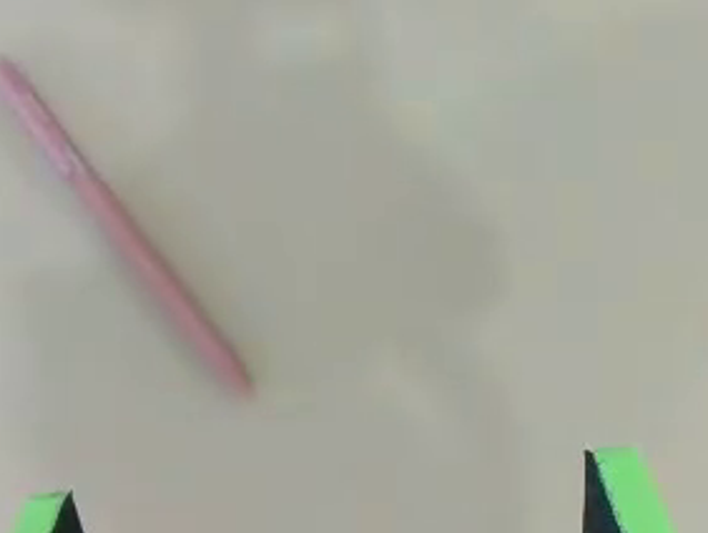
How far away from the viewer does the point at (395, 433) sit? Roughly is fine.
13 inches
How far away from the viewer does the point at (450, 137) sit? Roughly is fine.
12 inches
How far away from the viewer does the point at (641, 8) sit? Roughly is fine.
12 inches
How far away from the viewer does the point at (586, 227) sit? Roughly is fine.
12 inches
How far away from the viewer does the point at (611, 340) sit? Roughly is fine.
13 inches
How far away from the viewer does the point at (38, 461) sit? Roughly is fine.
13 inches
